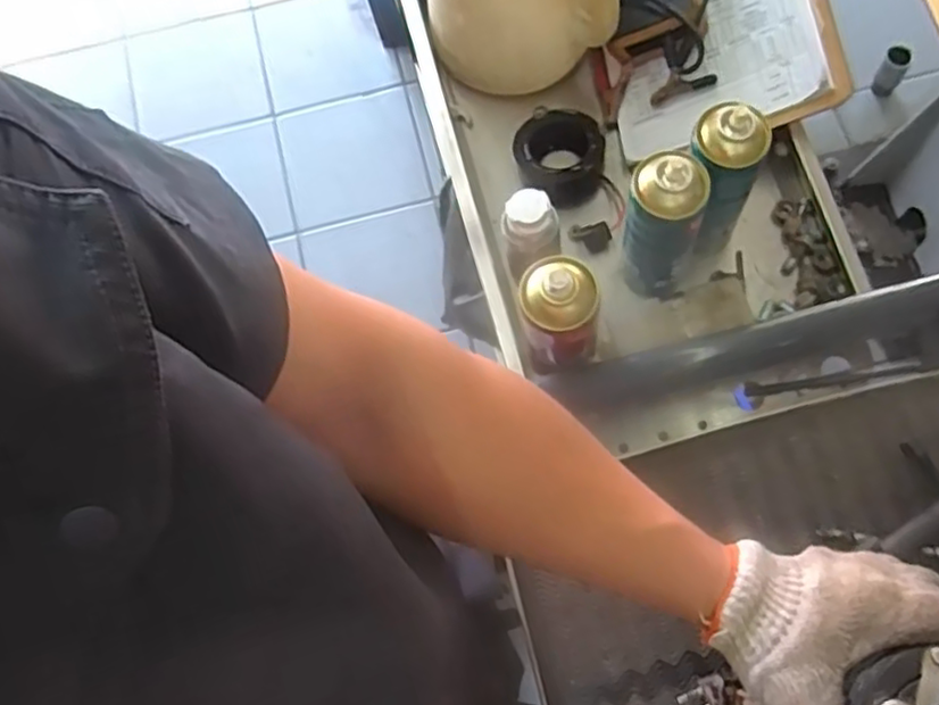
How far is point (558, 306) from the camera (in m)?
0.584
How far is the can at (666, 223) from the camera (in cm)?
65.4
